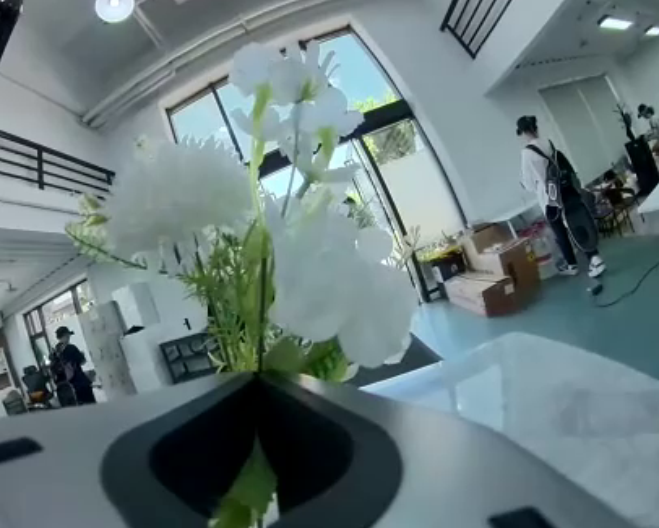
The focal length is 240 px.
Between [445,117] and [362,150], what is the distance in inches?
50.24

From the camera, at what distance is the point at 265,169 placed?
3.352 meters

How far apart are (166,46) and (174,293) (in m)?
4.062

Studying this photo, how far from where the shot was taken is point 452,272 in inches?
125.41

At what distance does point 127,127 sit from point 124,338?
3601 mm

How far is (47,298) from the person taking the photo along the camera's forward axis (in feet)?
9.616

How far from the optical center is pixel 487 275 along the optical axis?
2.682 meters

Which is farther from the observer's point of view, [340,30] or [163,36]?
[340,30]

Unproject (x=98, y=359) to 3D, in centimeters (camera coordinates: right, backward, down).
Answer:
(-340.9, -254.2, 158.6)

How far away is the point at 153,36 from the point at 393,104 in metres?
3.880

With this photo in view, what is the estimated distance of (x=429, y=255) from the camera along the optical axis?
3.428 meters

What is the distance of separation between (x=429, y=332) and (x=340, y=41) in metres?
4.590

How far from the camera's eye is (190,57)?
263.2 centimetres

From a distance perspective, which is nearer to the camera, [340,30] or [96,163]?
[96,163]

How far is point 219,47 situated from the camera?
285.6 cm

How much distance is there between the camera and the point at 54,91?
5.489 ft

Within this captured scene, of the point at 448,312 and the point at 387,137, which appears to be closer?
the point at 448,312

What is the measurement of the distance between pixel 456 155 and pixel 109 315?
17.799 feet

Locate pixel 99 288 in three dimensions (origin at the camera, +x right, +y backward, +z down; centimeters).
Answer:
(-378.4, -293.7, 48.1)

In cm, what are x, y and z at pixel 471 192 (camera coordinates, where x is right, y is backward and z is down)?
(193.4, -316.8, -91.0)

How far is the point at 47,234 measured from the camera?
58.77 inches
